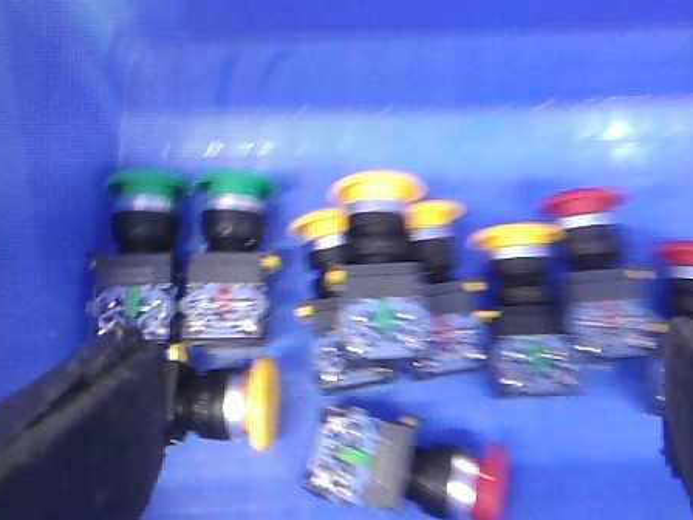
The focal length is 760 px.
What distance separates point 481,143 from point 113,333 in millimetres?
303

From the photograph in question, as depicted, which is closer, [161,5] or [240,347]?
[240,347]

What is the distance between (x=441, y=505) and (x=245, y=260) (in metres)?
0.129

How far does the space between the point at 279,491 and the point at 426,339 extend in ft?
0.313

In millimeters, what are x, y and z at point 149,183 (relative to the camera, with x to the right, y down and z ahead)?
(-87, -34, 344)

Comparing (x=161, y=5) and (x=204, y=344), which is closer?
(x=204, y=344)

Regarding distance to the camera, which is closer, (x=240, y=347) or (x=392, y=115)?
(x=240, y=347)

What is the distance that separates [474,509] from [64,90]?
23.8cm

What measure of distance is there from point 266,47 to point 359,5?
0.059m

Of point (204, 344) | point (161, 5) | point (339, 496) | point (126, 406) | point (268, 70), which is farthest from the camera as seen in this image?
point (268, 70)

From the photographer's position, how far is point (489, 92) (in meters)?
0.387

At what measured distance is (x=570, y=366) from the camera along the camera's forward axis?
32.2 centimetres

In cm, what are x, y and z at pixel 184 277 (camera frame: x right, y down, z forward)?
(-7.1, 0.7, 34.3)

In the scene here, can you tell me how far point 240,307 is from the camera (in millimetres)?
331

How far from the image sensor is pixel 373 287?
0.304 meters

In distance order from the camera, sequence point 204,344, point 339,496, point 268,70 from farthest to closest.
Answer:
point 268,70 > point 204,344 > point 339,496

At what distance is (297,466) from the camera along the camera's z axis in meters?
0.337

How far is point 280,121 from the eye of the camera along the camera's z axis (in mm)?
387

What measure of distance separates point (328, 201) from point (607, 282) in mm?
137

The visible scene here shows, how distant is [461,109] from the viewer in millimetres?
385

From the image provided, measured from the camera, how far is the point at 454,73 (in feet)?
1.281

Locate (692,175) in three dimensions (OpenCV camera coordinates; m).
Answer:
(0.173, -0.042, 0.367)

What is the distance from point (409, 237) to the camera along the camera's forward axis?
1.044ft
